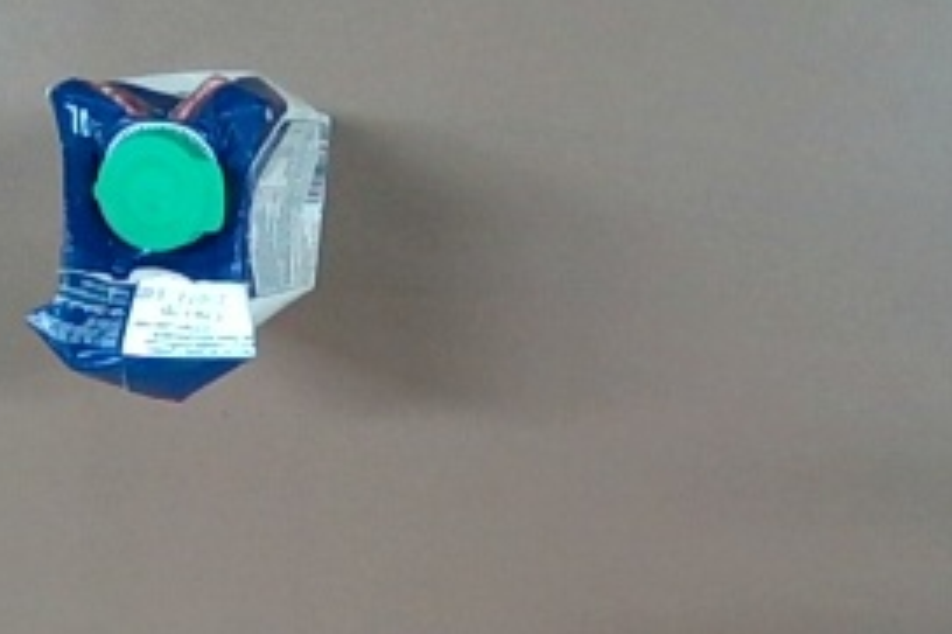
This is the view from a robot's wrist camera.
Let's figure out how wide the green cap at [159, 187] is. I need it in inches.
1.3 in
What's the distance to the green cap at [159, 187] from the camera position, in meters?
0.355 m
